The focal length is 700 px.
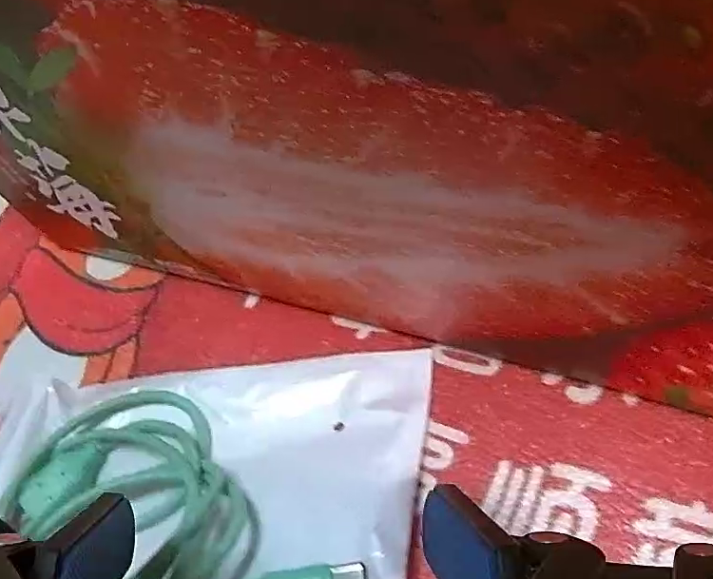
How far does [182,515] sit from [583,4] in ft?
0.536

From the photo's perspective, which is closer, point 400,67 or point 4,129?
point 400,67

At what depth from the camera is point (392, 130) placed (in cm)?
12.0

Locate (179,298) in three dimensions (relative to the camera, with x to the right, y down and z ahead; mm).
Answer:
(-60, 3, 237)

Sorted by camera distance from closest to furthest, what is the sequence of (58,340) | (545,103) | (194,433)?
(545,103)
(194,433)
(58,340)

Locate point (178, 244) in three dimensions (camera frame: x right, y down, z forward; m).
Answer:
(-0.054, -0.014, 0.211)

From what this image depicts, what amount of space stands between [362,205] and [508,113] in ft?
0.159

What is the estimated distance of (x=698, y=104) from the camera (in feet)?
0.278

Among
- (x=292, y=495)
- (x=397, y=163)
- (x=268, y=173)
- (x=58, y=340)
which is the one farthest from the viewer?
(x=58, y=340)

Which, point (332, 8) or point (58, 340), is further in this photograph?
point (58, 340)

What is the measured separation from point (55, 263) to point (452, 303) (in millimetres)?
178

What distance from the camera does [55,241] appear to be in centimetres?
26.7

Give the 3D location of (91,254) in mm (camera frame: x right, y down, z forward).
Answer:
(-102, -15, 262)

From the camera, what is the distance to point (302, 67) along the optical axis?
0.375 ft

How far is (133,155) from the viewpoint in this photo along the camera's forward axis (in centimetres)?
17.0

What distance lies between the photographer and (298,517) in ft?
0.582

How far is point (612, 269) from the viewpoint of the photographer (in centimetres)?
12.6

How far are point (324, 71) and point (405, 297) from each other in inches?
2.97

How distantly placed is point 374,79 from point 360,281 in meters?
0.077

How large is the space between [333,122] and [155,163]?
2.49 inches

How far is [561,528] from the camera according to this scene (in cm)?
15.7

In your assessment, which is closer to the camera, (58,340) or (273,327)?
(273,327)

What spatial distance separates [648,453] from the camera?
15.9cm
